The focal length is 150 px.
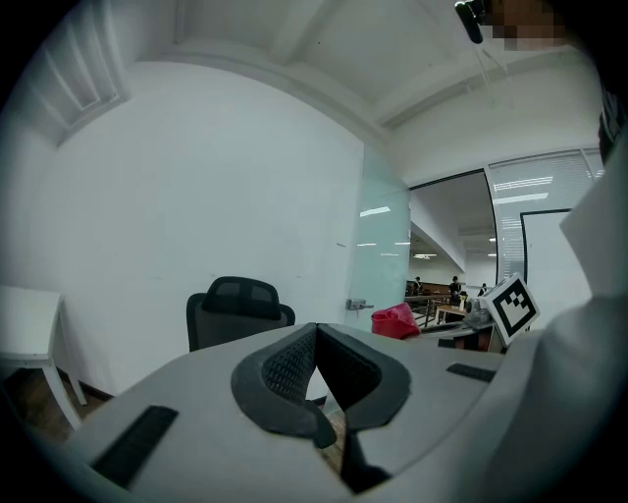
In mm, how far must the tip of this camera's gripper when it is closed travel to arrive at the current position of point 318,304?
903

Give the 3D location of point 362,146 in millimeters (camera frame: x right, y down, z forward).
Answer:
(489, -1046, 1270)

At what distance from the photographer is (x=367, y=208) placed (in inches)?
47.23

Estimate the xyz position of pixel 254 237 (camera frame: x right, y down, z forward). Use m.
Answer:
(-0.325, -0.075, 0.778)

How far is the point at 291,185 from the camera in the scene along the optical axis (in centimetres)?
89.9

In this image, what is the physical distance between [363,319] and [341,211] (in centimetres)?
82.7

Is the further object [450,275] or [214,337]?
[450,275]

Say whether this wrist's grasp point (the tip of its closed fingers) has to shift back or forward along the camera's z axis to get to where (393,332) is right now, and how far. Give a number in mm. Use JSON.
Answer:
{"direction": "forward", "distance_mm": 70}

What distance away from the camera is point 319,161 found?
39.73 inches

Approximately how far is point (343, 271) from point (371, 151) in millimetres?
1260

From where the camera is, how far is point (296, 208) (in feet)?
2.990

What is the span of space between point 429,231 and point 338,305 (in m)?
2.462

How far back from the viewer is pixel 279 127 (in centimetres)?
85.4

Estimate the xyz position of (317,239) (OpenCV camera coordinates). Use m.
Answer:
(0.024, -0.077, 0.976)

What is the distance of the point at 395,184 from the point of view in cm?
144.0

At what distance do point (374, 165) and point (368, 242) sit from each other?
81.3cm

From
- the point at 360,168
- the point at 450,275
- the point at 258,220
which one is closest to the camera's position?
the point at 258,220

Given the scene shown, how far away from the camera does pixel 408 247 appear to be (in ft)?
4.759

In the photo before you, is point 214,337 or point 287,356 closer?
point 287,356

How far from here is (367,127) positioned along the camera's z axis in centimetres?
154.7

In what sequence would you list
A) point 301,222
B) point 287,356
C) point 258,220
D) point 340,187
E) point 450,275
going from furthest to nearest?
point 450,275
point 340,187
point 301,222
point 258,220
point 287,356

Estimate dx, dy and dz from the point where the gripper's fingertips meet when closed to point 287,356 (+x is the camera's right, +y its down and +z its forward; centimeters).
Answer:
(-2.3, 0.7, -3.6)

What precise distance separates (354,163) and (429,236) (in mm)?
2186

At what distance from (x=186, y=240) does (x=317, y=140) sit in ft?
3.678

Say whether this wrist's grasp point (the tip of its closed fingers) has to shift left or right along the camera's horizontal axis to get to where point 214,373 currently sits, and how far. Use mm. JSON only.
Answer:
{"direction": "left", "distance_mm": 51}

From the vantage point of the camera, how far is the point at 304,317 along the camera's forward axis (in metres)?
0.905

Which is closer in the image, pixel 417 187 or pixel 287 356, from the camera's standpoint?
pixel 287 356
